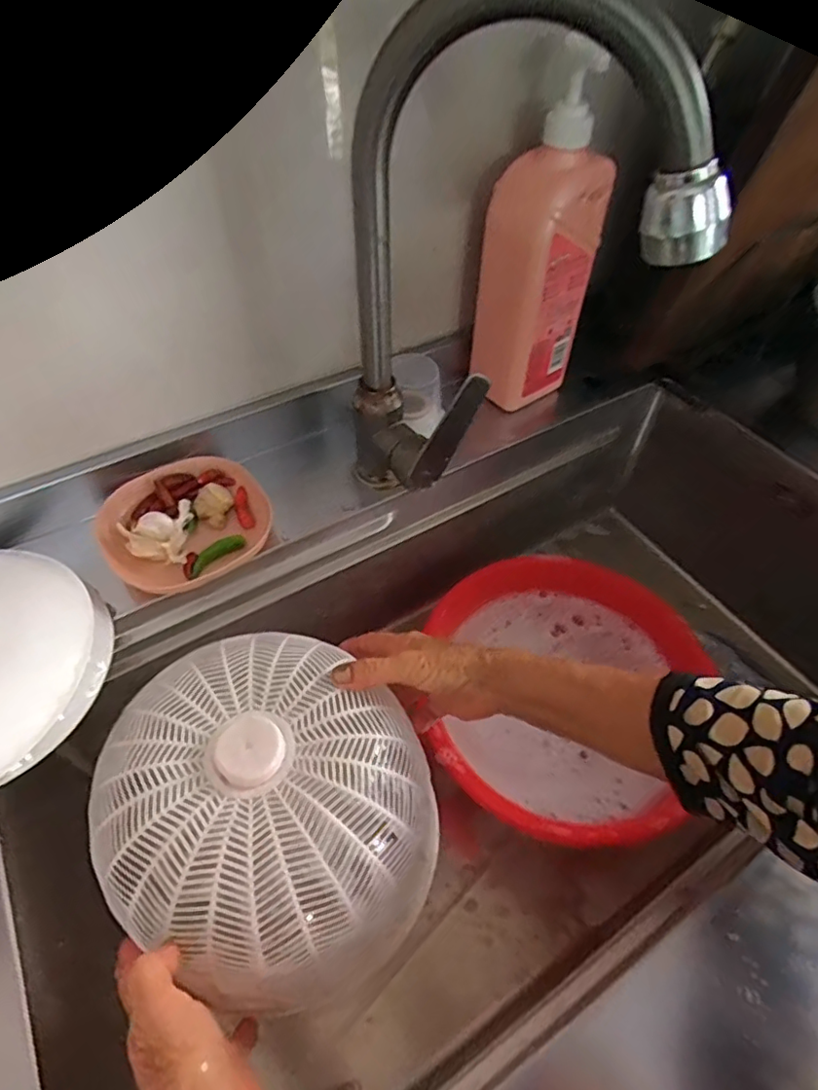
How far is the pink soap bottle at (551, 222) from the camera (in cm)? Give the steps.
Endpoints: (590, 42), (499, 409)
Real size ~ 33.1 cm
Size in the image = sqrt((590 - 499)**2 + (409 - 42)**2) = 378 px
Focal length ~ 570 px
Depth = focal length * real size / size in the image = 570 * 33.1 / 378 = 49.9 cm
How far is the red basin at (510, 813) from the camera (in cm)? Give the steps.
Endpoints: (568, 557), (568, 848)
Real size ~ 28.2 cm
Size in the image = 848 - 557 = 291 px
Depth = focal length * real size / size in the image = 570 * 28.2 / 291 = 55.2 cm
